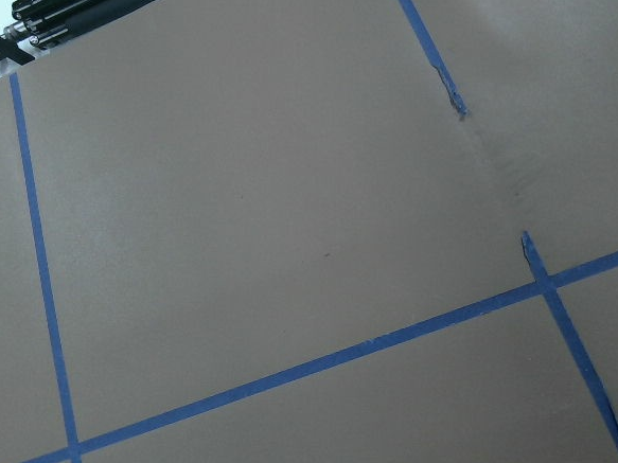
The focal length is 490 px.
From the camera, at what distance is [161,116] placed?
0.48 m

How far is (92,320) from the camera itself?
0.44 m

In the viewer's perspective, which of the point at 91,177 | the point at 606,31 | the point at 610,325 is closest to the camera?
the point at 610,325

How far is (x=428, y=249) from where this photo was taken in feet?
1.27

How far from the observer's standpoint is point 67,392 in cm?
43.1

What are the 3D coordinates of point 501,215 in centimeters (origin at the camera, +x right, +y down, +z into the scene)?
(14.8, -1.2, 38.2)

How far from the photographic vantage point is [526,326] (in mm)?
359

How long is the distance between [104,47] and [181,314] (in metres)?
0.30

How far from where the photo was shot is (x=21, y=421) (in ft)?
1.42

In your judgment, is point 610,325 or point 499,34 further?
point 499,34

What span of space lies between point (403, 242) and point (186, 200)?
199 mm

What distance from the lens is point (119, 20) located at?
51.7 cm

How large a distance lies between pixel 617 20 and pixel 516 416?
0.32 m

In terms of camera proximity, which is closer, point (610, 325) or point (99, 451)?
point (610, 325)

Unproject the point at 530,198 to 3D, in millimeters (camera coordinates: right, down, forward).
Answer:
(169, -25, 380)

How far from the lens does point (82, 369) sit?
17.04 inches

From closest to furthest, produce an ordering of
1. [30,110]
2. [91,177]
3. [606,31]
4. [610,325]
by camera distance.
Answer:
[610,325], [606,31], [91,177], [30,110]

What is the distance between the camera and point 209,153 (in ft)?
1.49

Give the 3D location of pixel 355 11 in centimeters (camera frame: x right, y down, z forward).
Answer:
(4.3, -20.2, 45.5)

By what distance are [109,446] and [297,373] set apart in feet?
0.57

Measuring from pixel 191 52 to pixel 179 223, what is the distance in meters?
0.17

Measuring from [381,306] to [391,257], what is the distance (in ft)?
0.13
